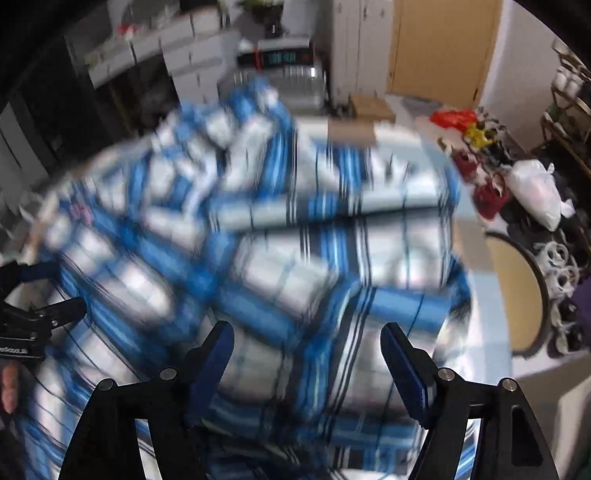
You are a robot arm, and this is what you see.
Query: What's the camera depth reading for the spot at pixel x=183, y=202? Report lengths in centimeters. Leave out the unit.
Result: 22.0
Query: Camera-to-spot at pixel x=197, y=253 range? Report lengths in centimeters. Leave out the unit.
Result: 17.9
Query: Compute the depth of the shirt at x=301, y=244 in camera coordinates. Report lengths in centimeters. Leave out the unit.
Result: 17.1
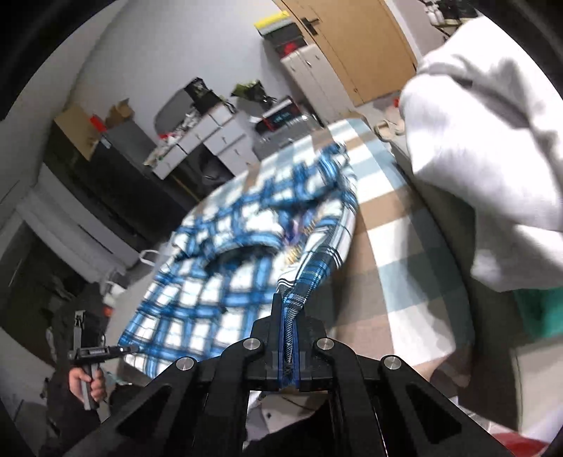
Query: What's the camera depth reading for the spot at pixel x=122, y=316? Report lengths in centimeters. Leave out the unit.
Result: 56.3
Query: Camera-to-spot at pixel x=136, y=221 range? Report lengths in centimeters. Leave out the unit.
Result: 205.3
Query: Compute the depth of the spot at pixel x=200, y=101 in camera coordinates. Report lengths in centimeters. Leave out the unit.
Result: 128.8
